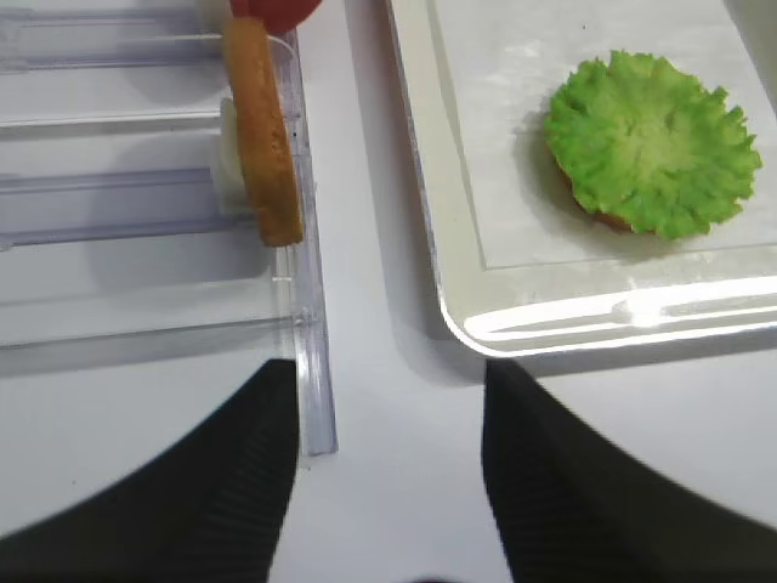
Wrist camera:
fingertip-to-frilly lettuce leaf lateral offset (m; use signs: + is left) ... -0.146
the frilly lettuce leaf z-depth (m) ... 0.330
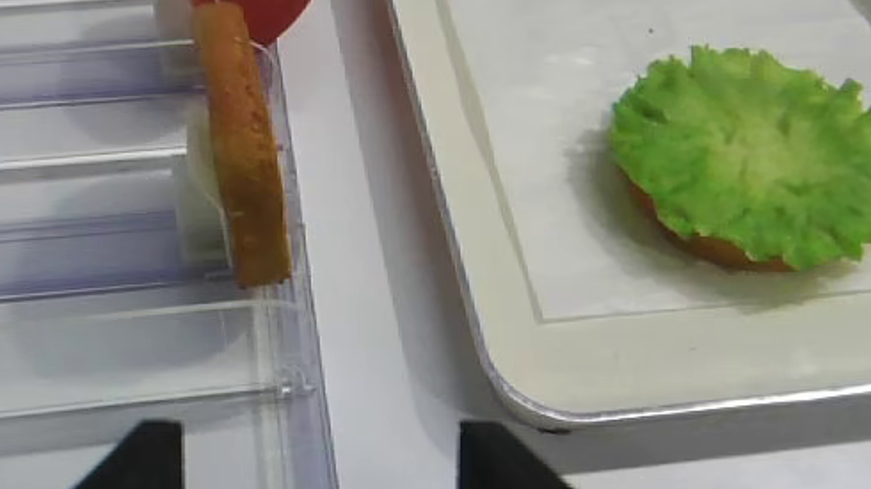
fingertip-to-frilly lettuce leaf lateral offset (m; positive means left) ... -0.176
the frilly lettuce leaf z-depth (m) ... 0.354
